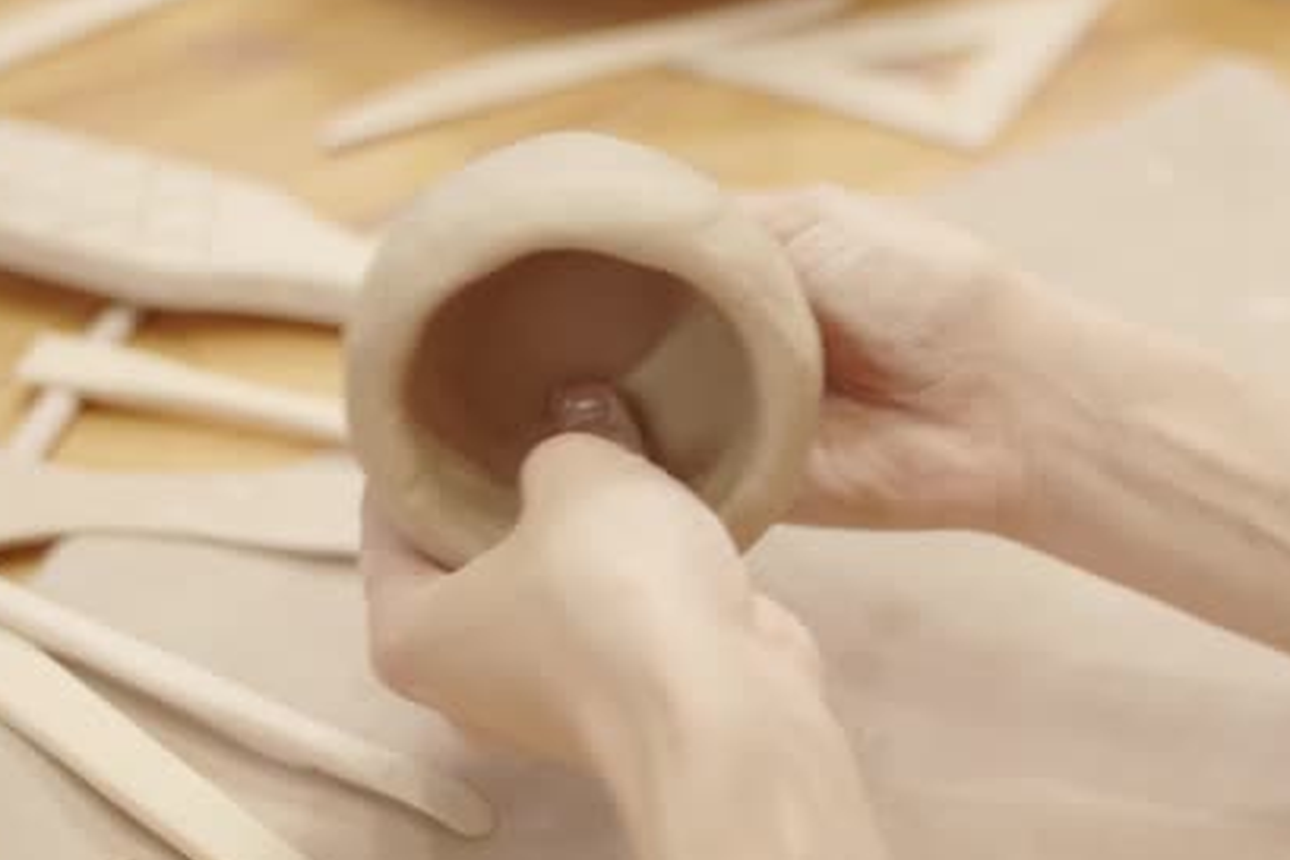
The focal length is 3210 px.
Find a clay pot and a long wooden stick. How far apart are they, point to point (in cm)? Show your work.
Clay pot: at (570, 324), depth: about 81.4 cm
Long wooden stick: at (178, 390), depth: about 93.5 cm
Gap in the image plane: about 12.4 cm
Depth gap = 93.5 - 81.4 = 12.1 cm
Straight-line distance = sqrt(gap in the image plane^2 + depth gap^2) = sqrt(12.4^2 + 12.1^2) = 17.3 cm
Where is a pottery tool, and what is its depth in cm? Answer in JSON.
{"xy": [577, 64], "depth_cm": 106.8}
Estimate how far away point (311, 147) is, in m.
1.041
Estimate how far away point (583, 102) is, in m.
1.063
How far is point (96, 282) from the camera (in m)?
0.965
